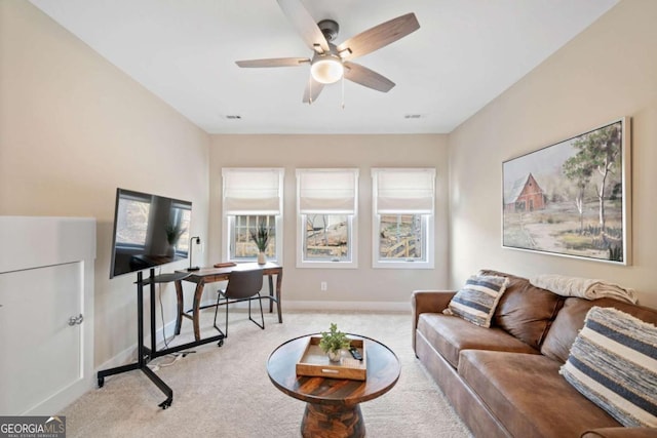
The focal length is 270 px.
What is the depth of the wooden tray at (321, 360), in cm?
153.7
